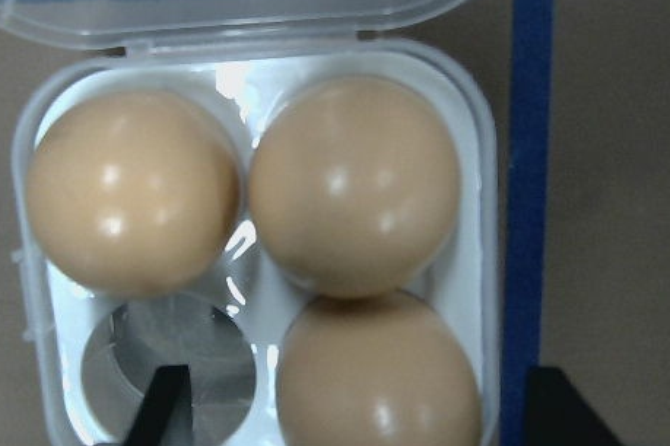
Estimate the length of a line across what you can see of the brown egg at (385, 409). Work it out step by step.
Physical size ≈ 4.0 cm
Edges: (280, 417), (479, 402)
Apparent size = sqrt((479 - 280)^2 + (417 - 402)^2) = 200 px
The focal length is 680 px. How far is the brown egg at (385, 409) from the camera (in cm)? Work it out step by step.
Distance from the camera = focal length * physical size / apparent size = 680 * 4.0 / 200 = 13.6 cm
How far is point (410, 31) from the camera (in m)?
0.169
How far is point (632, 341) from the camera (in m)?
0.179
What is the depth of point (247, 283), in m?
0.149
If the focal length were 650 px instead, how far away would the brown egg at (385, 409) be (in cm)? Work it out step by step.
Distance from the camera = focal length * physical size / apparent size = 650 * 4.0 / 200 = 13.0 cm
